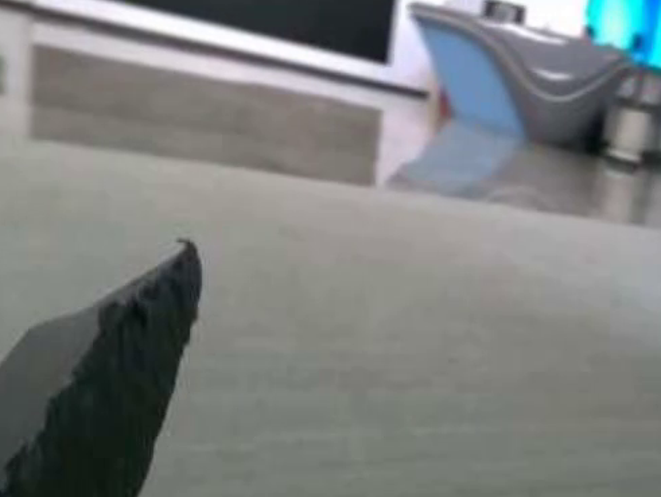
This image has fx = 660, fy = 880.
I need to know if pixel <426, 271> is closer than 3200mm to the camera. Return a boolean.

true

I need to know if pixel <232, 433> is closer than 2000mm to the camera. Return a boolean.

true

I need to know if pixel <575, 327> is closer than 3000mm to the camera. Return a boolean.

true

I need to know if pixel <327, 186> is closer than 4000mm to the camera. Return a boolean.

true

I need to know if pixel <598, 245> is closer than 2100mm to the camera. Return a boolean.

false

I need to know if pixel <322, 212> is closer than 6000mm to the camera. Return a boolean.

true

